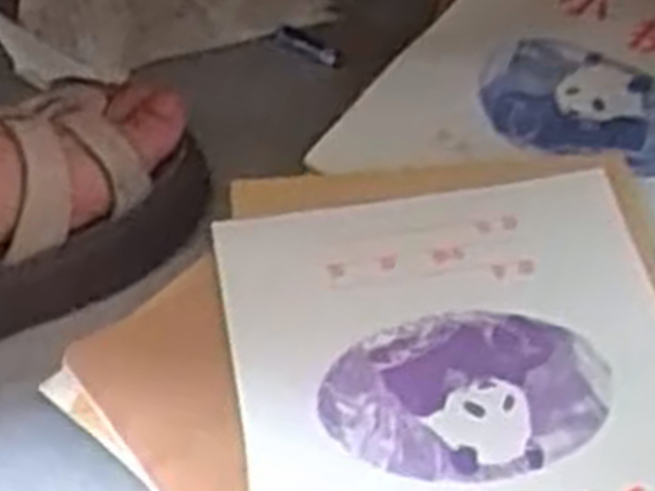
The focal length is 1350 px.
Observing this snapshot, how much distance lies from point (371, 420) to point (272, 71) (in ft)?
0.991

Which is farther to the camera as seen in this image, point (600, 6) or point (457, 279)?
point (600, 6)

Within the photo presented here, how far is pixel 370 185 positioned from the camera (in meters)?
0.656

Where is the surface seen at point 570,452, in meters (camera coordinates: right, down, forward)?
(0.096, 0.083, 0.544)

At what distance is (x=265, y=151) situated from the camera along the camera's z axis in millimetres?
718

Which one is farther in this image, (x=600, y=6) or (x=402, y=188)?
(x=600, y=6)

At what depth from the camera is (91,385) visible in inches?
22.79

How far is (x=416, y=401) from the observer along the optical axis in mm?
564

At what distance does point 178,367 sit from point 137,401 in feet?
0.075

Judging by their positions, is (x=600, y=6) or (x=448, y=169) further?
(x=600, y=6)

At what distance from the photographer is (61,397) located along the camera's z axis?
585 millimetres

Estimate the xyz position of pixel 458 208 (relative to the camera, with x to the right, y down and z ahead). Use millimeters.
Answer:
(60, -17, 638)

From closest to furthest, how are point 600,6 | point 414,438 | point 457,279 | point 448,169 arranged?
point 414,438
point 457,279
point 448,169
point 600,6

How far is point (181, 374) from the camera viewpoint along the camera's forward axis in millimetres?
575

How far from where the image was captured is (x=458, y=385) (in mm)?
569

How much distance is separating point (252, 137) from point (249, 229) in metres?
0.110

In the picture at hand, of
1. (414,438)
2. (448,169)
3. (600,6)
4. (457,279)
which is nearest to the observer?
(414,438)

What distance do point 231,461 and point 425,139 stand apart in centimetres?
22.8

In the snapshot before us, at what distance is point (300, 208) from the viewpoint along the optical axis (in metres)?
0.648

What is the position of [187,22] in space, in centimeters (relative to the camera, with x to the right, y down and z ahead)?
(-8.5, -13.4, 81.6)

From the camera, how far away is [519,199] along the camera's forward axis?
0.644 meters

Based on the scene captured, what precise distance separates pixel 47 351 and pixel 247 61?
0.828ft

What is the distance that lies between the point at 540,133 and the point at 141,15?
259 millimetres
